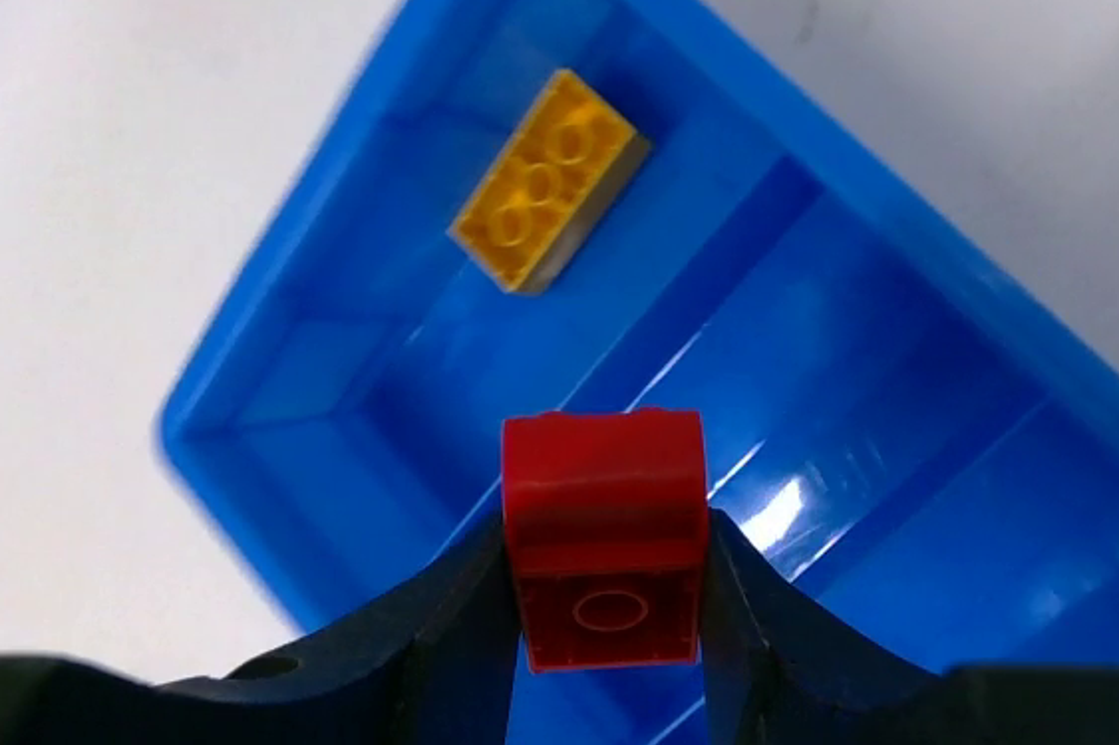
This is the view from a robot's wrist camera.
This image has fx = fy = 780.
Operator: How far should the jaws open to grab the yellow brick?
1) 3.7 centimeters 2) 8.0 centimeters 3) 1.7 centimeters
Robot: 1) 3.7 centimeters
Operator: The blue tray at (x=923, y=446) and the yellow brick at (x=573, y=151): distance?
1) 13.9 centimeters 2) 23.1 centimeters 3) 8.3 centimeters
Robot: 1) 13.9 centimeters
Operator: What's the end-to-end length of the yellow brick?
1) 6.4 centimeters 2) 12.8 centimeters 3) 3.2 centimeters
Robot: 1) 6.4 centimeters
